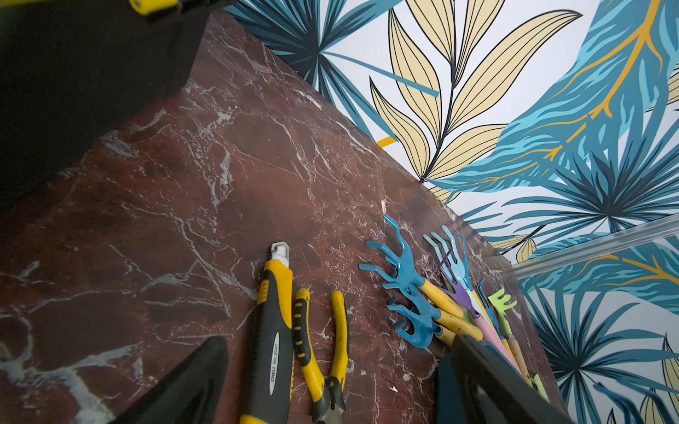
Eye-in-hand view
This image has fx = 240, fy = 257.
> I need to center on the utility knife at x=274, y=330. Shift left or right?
Left.
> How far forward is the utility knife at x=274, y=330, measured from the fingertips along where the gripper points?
6.6 centimetres.
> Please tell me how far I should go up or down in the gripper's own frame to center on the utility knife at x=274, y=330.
7.6 centimetres down.
